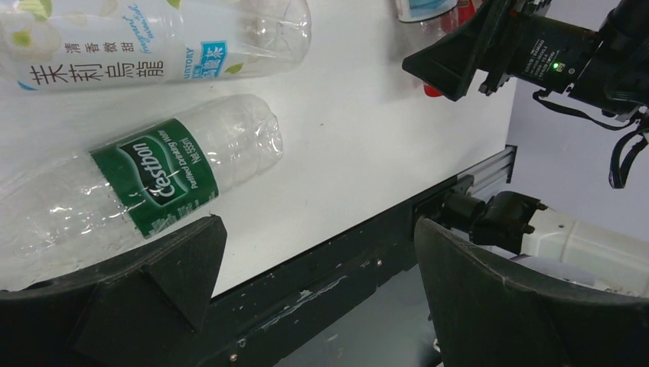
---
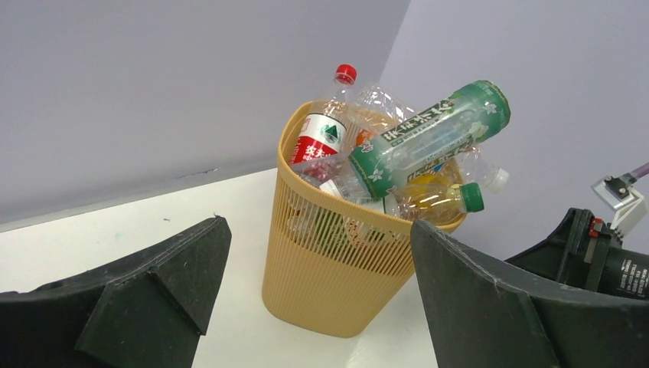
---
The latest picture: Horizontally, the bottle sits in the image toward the right.
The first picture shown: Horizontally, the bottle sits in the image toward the left.
